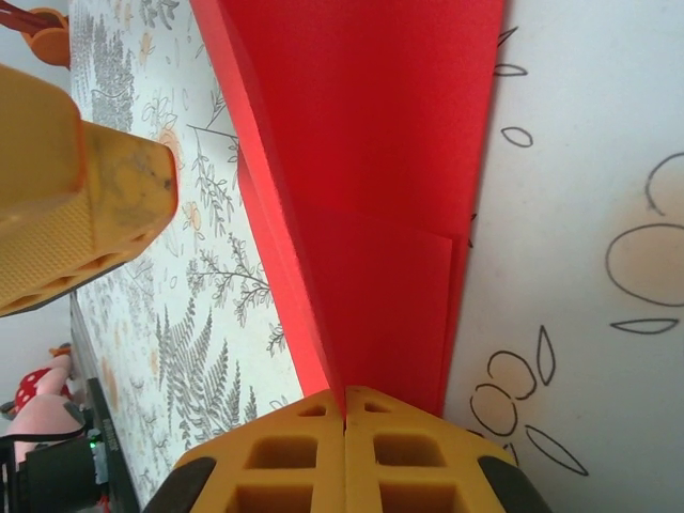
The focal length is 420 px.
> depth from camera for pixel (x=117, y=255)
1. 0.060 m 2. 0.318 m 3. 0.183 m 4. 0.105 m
4.
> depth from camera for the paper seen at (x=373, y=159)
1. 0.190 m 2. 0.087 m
2.
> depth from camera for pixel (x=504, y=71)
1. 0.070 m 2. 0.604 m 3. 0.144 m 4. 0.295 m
1.
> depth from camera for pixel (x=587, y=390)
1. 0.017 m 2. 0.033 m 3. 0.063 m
3.
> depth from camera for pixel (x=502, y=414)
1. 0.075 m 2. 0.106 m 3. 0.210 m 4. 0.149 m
1.
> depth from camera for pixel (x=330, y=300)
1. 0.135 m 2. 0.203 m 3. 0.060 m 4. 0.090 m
4.
